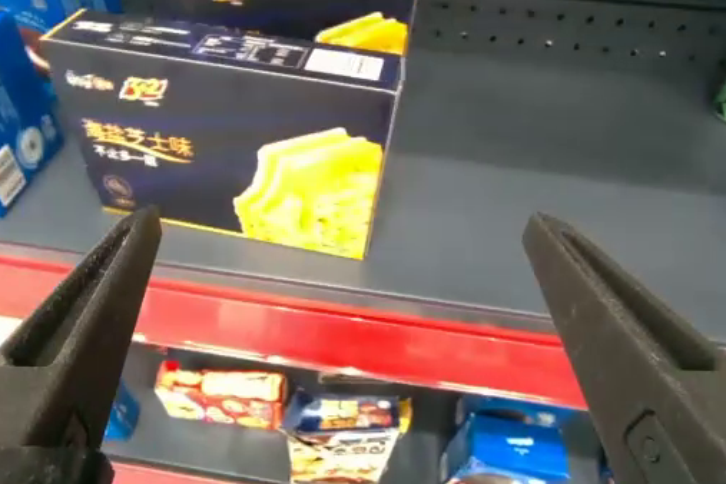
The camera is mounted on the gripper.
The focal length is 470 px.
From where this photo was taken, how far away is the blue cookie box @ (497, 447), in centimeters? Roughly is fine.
48 centimeters.
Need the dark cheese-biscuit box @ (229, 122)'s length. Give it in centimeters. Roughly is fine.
16 centimeters.
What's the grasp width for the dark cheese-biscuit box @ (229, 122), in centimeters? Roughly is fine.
11 centimeters.
